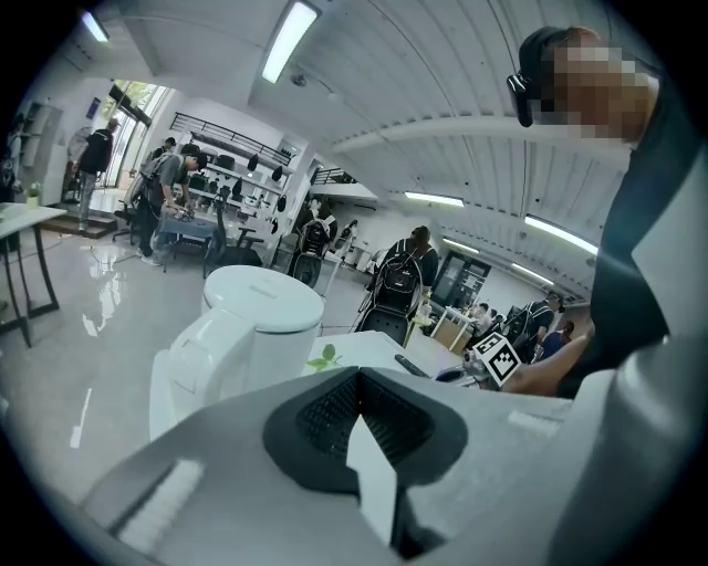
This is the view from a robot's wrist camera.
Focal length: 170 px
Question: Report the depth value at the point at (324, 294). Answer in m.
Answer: roughly 2.858 m

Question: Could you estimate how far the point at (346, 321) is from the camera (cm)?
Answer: roughly 247.7 cm

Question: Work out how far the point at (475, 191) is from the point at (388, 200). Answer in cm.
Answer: roughly 223.5 cm

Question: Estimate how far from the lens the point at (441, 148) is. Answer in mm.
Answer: roughly 1793 mm

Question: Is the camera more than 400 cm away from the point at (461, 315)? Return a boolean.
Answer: false

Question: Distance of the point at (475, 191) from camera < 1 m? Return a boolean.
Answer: false

